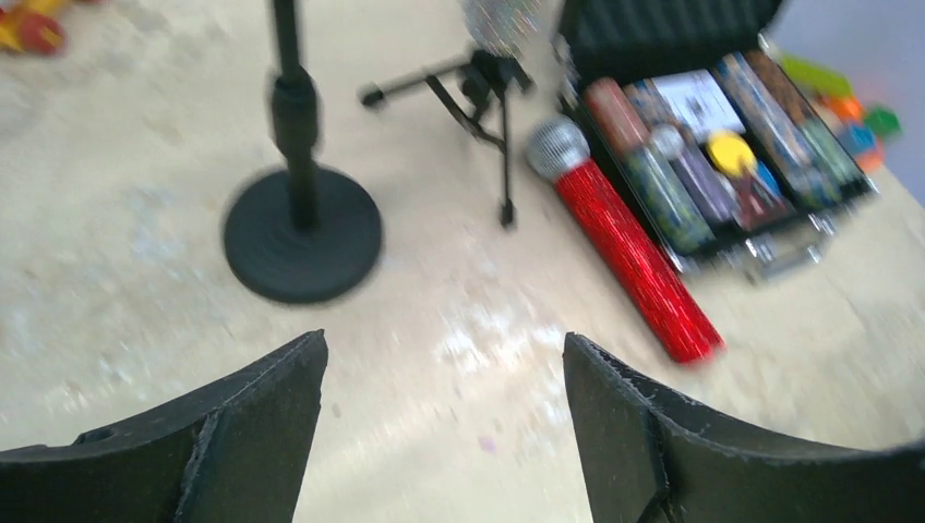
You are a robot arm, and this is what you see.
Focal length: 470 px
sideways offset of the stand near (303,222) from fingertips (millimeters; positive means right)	-102
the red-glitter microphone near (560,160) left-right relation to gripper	right
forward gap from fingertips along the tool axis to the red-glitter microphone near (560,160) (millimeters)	239
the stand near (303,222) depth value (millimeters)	312
